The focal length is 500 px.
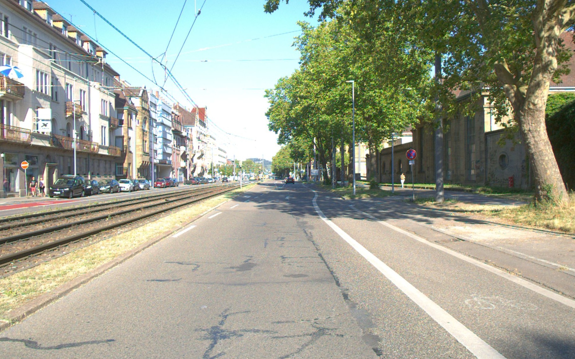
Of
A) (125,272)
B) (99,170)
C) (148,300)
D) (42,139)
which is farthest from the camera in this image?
(99,170)

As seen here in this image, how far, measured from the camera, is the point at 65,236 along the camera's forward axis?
1397 cm

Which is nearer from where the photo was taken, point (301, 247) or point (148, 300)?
point (148, 300)

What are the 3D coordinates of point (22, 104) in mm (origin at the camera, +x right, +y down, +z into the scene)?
(-23323, -6317, 44442)

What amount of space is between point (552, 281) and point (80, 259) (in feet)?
26.3

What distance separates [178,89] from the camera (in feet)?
83.8

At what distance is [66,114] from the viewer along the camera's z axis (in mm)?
53899

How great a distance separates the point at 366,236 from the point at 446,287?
642 centimetres

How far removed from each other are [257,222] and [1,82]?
3326 centimetres

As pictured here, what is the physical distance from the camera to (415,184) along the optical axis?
54.7m

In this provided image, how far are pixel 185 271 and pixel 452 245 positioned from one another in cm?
687

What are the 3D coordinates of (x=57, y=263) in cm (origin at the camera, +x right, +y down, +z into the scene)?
(-397, 137, 871)

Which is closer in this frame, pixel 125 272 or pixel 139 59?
pixel 125 272

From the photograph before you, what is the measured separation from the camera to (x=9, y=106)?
141ft

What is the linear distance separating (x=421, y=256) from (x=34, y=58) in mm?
44859

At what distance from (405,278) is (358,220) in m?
10.8

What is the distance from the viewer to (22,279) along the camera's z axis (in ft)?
24.1

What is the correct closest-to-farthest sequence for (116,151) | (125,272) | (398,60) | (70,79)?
(125,272) < (398,60) < (70,79) < (116,151)

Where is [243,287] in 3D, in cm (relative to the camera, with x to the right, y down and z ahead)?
(-62, 144, 701)

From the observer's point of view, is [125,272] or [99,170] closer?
[125,272]

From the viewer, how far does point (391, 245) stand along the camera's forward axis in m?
11.8

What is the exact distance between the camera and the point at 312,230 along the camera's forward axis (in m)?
15.0

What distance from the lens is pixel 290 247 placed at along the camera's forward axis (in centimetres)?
1116
